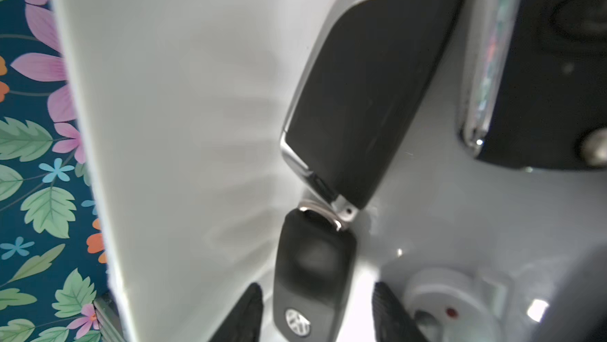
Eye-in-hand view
Which side of the fingers is the black three-button fob at pixel (x=301, y=326) on, and how far over? Reply in plain English. Centering the tool tip on the black three-button fob at pixel (x=301, y=326) calls for a sideways translation of 0.3 cm to the left.
I want to know how far the black three-button fob at pixel (x=301, y=326) is from the camera. Reply in plain English. The camera sees the black three-button fob at pixel (x=301, y=326) at a depth of 9.8 cm.
wrist camera: gripper needs up or down to point at the black three-button fob at pixel (x=301, y=326)? Reply in plain English. In my own camera frame, to point at the black three-button fob at pixel (x=301, y=326) I have to go down.
